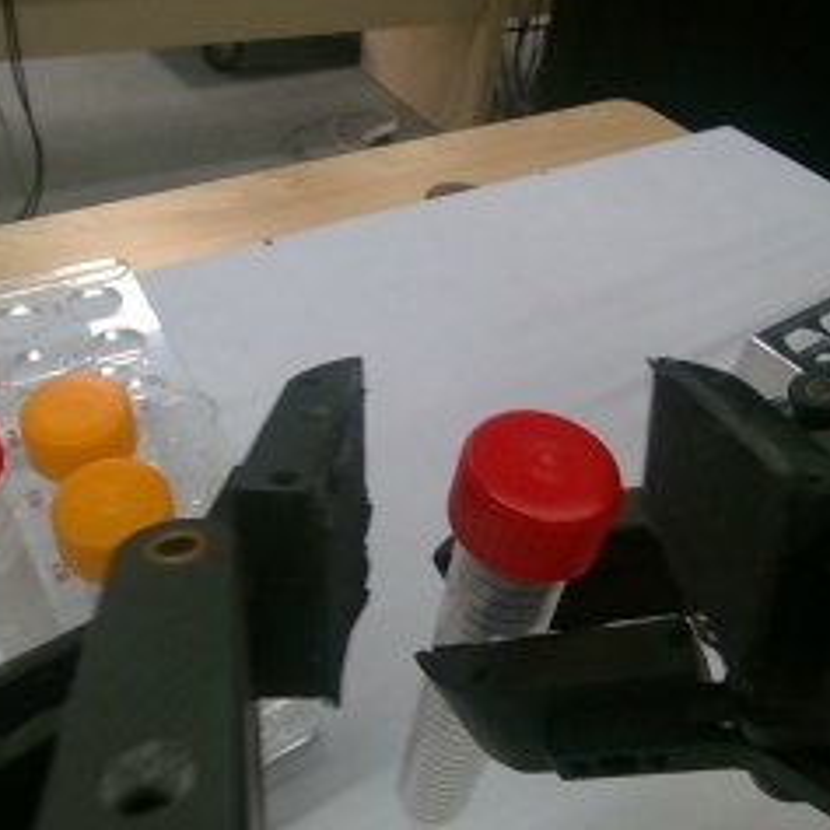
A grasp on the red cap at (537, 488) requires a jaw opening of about 0.8 in.
